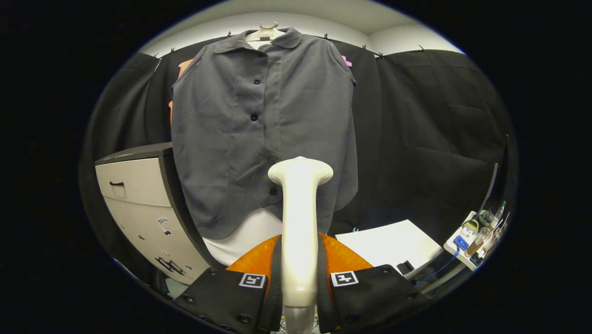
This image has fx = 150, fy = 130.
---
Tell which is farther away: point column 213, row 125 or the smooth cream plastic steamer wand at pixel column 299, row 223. point column 213, row 125
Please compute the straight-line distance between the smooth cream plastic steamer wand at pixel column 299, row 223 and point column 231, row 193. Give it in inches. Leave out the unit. 9.8
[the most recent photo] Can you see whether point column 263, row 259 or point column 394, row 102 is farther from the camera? point column 394, row 102
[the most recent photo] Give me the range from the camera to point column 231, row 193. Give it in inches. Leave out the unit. 12.6
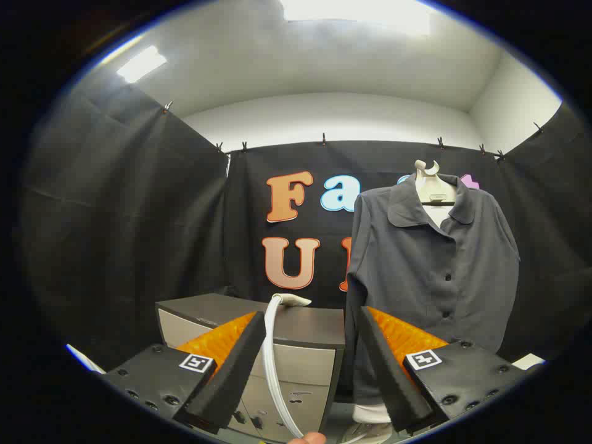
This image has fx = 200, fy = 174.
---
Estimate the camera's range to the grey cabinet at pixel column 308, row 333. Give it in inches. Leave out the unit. 16.8
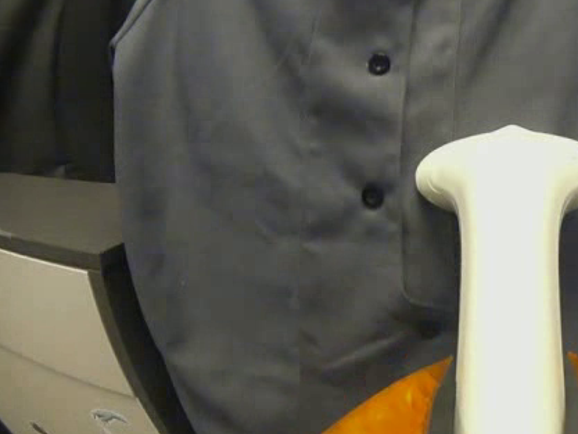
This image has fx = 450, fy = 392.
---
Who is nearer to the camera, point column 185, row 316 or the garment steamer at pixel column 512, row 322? garment steamer at pixel column 512, row 322
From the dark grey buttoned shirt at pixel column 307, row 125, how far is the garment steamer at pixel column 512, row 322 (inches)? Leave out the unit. 9.8
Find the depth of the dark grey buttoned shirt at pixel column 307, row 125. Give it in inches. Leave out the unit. 13.0
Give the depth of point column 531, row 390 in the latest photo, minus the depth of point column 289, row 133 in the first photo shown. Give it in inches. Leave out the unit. -9.2
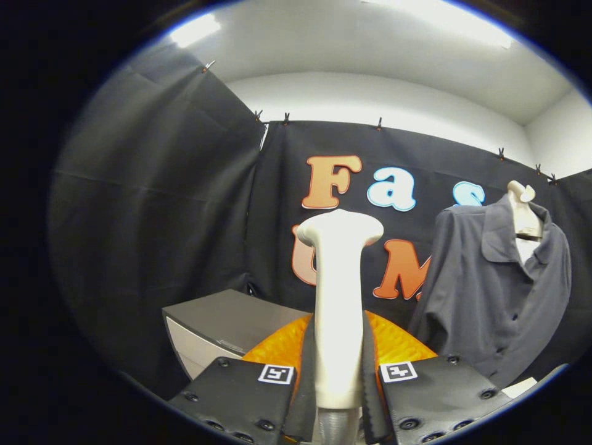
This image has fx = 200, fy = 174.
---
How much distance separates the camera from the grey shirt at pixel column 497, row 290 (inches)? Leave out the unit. 8.3
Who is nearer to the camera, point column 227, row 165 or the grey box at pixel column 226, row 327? grey box at pixel column 226, row 327
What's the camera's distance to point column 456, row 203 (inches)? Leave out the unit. 30.4
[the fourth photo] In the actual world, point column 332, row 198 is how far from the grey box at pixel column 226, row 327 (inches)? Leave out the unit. 32.9
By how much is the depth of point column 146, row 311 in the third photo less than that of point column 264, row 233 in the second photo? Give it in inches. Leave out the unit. 34.0
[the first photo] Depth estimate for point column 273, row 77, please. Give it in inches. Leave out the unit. 11.4
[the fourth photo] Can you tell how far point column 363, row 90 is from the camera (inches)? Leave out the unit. 50.3
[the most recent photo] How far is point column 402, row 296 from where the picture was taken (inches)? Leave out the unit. 31.2
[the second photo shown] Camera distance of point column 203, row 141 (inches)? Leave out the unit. 45.3
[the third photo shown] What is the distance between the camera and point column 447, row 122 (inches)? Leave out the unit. 11.6
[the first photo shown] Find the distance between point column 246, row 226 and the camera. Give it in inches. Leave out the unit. 13.9
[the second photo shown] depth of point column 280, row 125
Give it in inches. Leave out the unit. 68.2
